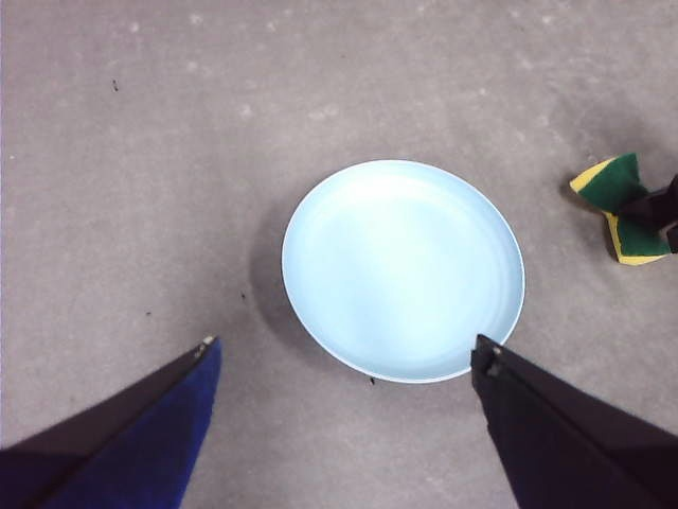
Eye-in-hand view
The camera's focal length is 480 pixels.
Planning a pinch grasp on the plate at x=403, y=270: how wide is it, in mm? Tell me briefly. From the image, the width of the plate at x=403, y=270 is estimated at 203 mm.
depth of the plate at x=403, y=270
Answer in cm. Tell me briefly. The estimated depth of the plate at x=403, y=270 from the camera is 41.6 cm.
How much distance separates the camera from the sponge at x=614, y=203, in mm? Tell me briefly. The depth of the sponge at x=614, y=203 is 451 mm.
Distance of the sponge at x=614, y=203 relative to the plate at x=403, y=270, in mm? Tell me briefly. Measured in 3D, the distance from the plate at x=403, y=270 to the sponge at x=614, y=203 is 214 mm.
